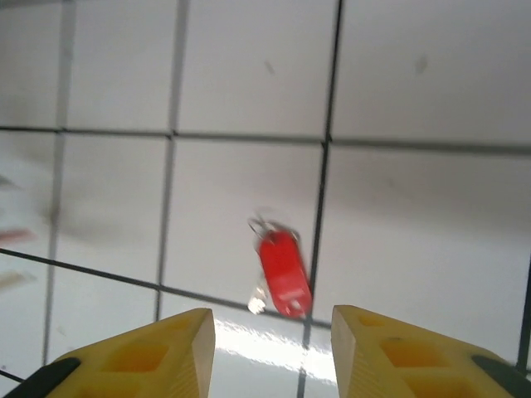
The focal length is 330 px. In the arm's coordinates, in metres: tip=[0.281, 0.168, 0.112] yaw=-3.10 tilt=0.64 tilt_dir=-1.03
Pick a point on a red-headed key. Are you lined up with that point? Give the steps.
Red-headed key: pixel (279, 253)
Where the gripper would land if lowered vertically: (328, 279)
Offset right in the picture: about -0.025 m
Offset up in the picture: about 0.014 m
Picture right, in the arm's axes = (cos(yaw), sin(yaw)) = (cos(-3.10), sin(-3.10)) = (-0.999, -0.042)
Picture up, in the arm's axes = (-sin(yaw), cos(yaw)) = (0.042, -0.999)
Move = offset right * picture right + offset up * picture up = -0.025 * (-0.999, -0.042) + 0.014 * (0.042, -0.999) = (0.026, -0.013) m
Target = tip + move = (0.281, 0.168) + (0.026, -0.013) = (0.307, 0.155) m
Distance to move = sqrt(0.026^2 + (-0.013)^2) = 0.029 m
Lined up (within 0.02 m)? 0.029 >= 0.02, so no
